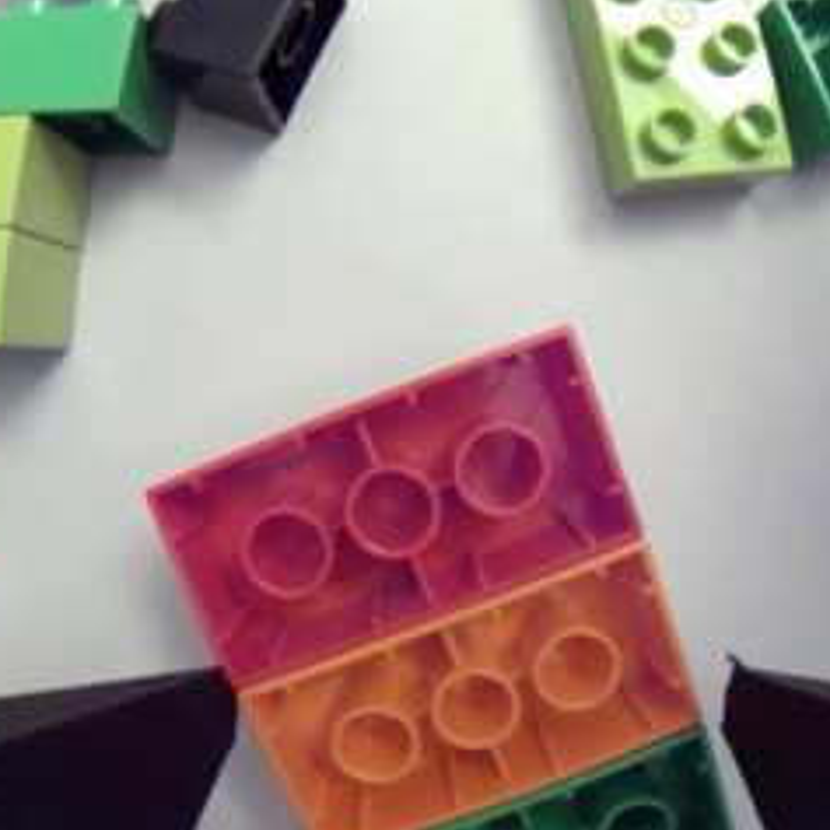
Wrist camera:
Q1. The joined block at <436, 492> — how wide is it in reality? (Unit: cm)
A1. 3.1

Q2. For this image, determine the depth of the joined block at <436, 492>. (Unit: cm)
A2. 10.8

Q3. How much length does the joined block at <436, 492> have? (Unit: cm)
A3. 6.3

